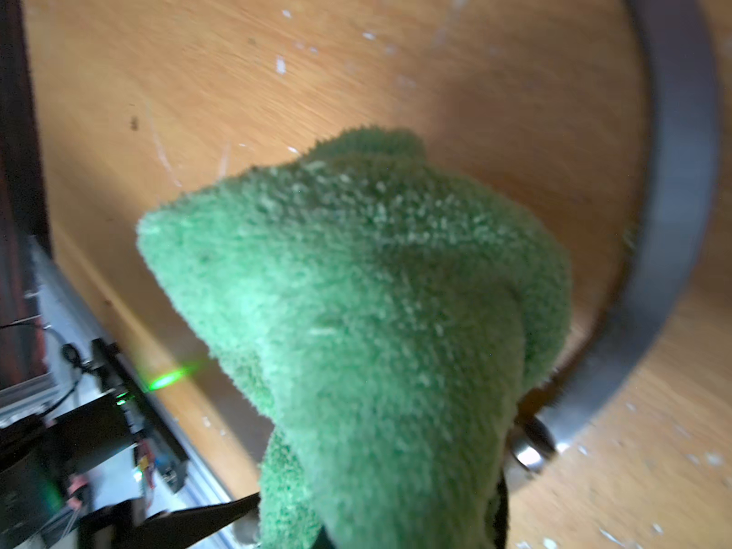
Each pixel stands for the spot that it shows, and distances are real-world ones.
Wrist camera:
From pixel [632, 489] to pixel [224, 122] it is 258 mm.
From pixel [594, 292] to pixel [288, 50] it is 168 mm.
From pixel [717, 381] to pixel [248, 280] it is 139 mm.
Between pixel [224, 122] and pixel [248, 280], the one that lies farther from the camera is pixel [224, 122].
